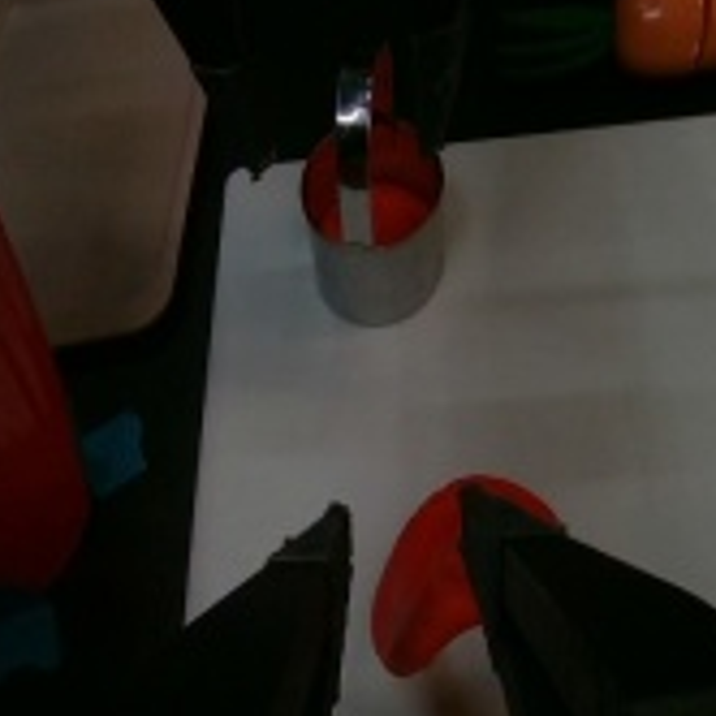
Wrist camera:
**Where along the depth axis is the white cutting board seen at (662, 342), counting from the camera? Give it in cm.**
25.8 centimeters.

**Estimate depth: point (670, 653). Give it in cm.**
7.5 centimeters.

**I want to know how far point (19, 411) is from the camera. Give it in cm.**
20.2 centimeters.

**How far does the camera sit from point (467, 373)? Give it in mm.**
263 millimeters.

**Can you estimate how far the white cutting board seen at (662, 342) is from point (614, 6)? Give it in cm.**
15.0 centimeters.

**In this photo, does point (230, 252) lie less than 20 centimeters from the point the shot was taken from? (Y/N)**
N.

